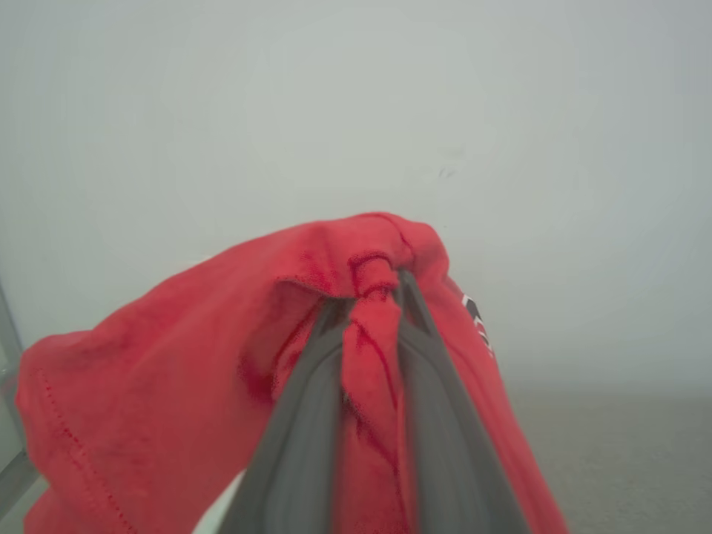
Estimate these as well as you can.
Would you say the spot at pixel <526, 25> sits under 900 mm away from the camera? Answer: Yes
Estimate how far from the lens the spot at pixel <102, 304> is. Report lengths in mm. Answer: The camera is 654 mm from the spot at pixel <102, 304>.
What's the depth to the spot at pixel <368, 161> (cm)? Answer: About 50.9 cm.
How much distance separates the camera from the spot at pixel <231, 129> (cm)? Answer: Roughly 51.8 cm.
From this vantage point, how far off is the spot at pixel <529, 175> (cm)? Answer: Estimated at 48.7 cm.
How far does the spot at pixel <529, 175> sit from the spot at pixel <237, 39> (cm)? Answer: Straight line: 43.5 cm.
